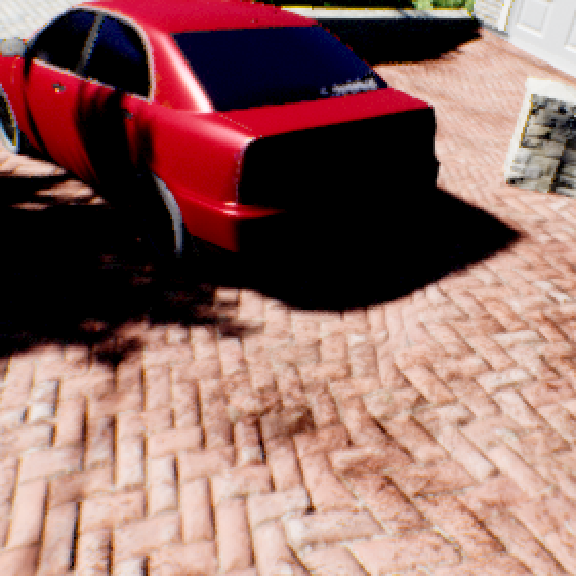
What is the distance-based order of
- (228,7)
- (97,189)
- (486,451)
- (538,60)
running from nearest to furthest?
(486,451) → (228,7) → (97,189) → (538,60)

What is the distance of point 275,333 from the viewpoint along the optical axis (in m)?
4.07

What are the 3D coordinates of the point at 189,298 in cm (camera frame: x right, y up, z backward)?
(-59, -5, -443)

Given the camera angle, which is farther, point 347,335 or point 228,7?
point 228,7

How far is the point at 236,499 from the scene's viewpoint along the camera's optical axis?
309 centimetres

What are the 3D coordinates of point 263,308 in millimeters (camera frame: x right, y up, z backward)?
(-122, -116, -4307)

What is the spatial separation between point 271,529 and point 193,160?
2.15 meters

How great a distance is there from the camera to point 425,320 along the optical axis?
408cm

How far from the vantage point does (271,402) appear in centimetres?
358

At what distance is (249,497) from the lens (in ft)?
10.1

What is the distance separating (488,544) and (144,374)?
2.01 m

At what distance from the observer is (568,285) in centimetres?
452

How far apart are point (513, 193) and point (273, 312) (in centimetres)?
268

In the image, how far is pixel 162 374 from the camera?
383 cm

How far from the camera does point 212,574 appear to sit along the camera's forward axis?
280cm

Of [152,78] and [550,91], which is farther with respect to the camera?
[550,91]

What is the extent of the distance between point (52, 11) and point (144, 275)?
10.2m

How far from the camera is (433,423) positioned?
3.43 metres

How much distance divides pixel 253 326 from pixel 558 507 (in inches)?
79.1

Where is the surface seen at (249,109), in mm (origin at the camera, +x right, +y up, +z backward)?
(-217, 1109, -4081)

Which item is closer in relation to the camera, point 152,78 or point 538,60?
point 152,78

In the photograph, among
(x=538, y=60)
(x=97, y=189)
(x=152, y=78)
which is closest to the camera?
(x=152, y=78)

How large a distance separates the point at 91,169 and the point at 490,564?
13.3 ft
